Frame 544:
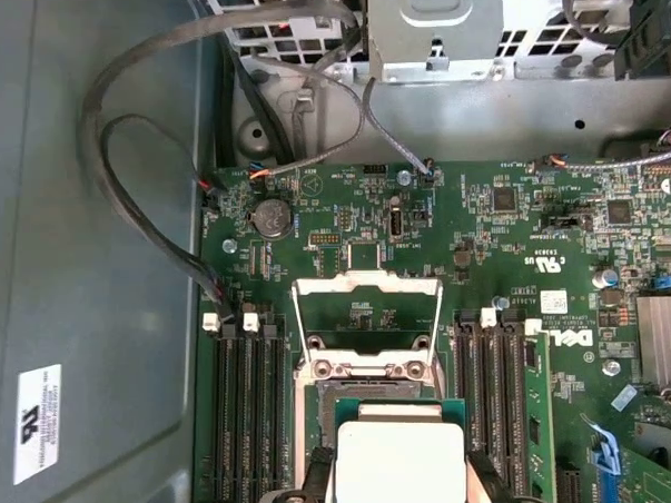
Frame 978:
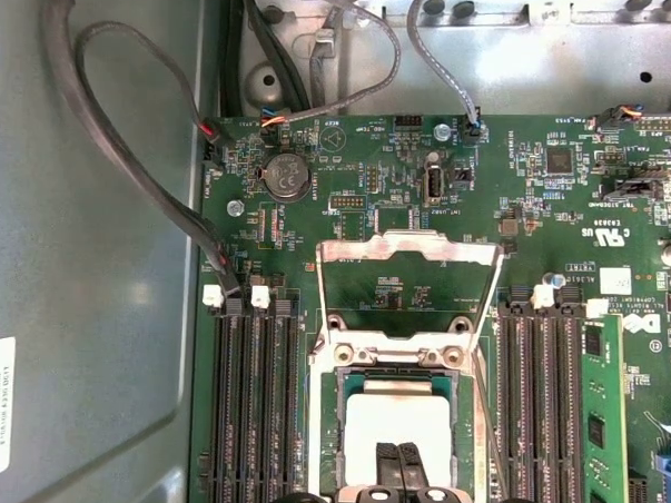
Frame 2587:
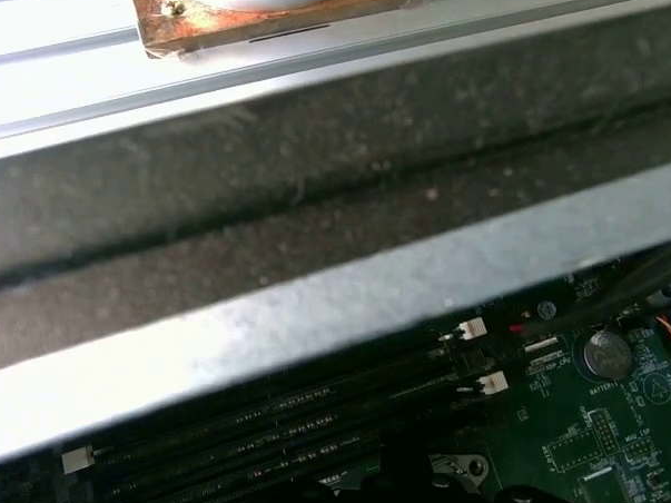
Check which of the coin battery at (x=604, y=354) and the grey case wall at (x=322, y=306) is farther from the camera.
coin battery
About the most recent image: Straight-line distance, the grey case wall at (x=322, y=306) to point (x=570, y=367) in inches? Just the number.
7.2
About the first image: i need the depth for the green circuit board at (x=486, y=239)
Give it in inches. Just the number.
9.0
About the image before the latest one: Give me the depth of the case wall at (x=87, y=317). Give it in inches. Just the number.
5.1
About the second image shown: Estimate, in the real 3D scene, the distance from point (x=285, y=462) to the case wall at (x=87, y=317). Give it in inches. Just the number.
4.2
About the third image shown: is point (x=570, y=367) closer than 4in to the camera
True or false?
false
